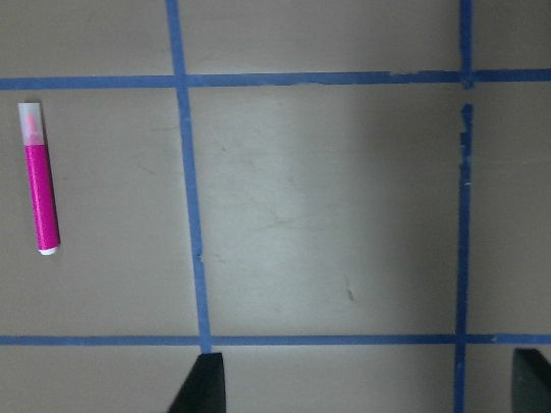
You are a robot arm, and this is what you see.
the pink pen lateral side:
left
